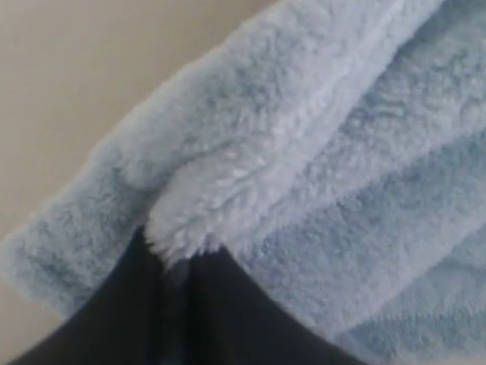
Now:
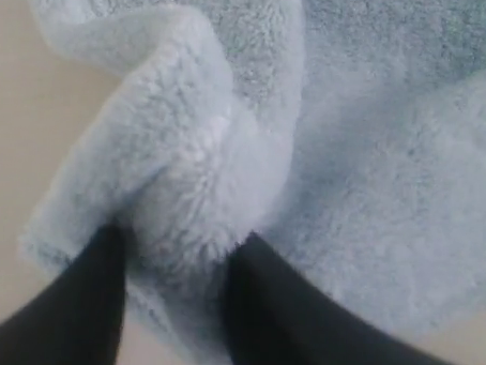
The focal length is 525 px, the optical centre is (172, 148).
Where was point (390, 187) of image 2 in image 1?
hidden
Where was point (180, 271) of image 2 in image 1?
moved
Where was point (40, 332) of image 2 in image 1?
on the gripper
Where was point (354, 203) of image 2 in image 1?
hidden
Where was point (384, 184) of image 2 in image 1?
hidden
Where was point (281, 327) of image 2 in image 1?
on the gripper
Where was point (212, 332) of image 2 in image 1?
moved
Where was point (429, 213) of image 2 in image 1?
out of view
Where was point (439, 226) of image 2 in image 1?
out of view
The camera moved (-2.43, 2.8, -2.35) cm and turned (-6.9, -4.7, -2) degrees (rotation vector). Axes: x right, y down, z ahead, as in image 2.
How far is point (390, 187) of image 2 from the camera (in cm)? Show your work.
In image 1: hidden, so can't triangulate
Estimated depth ~ 19.5 cm
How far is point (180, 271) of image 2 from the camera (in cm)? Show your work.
In image 1: it moved, so can't triangulate
Estimated depth ~ 11.2 cm
